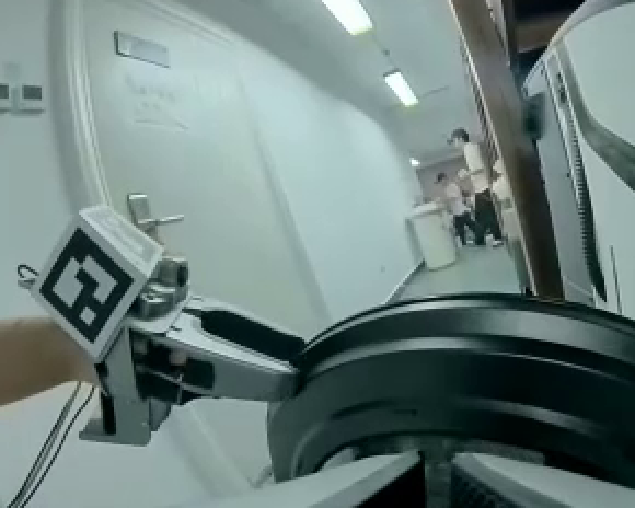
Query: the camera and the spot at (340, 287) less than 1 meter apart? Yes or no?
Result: No
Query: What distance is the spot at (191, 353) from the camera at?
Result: Roughly 0.20 meters
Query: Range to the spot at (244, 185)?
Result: Roughly 1.88 meters
